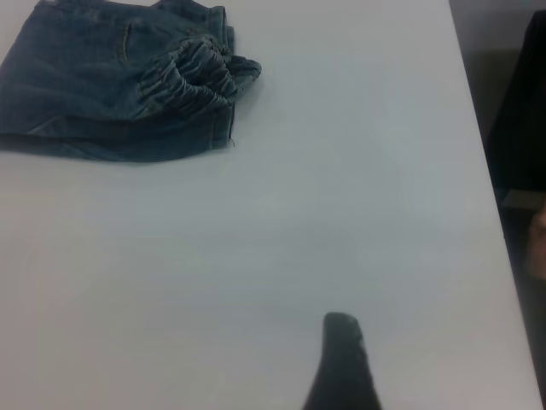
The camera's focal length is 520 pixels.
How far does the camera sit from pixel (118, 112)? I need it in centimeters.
48.4cm
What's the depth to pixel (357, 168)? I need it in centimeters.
51.2cm
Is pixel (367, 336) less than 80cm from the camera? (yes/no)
yes
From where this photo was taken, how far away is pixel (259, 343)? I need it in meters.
0.417m
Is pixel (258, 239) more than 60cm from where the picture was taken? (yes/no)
no
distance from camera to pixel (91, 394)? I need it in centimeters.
39.7cm
